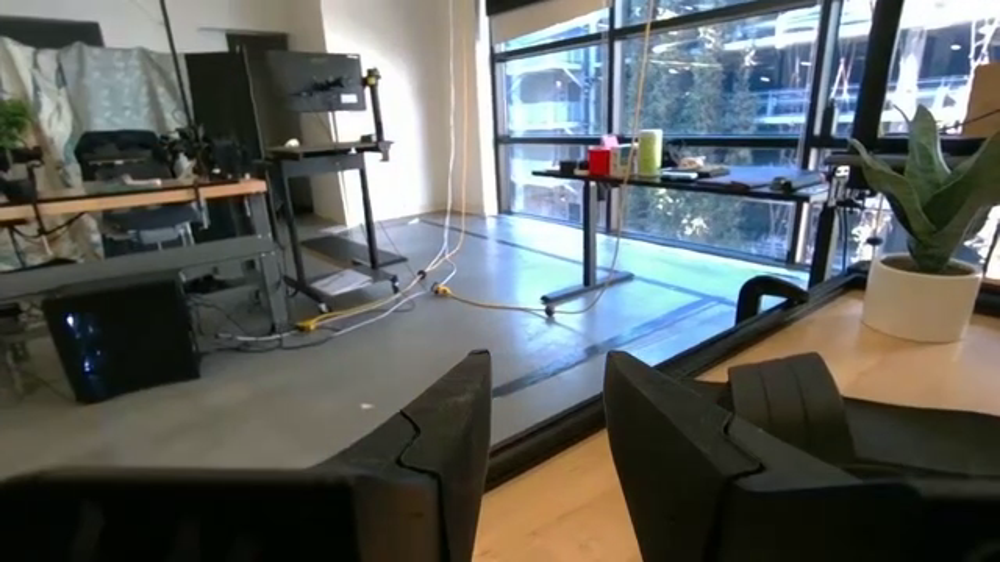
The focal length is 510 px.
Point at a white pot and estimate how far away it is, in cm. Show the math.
Position in the image: (917, 303)
Endpoints: (916, 341), (924, 274)
Span in the image = √((924 − 916)² + (341 − 274)²) = 67 px
Real span ≈ 7.4 cm
Depth = focal length × real span ÷ span in the image = 510 × 7.4 ÷ 67 = 56.3 cm
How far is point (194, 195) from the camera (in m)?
2.44
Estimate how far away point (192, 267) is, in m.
2.52
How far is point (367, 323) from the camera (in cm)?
302.8
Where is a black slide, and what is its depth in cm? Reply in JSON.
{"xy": [880, 439], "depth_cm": 34.8}
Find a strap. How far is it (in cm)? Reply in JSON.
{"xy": [786, 395], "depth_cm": 35.4}
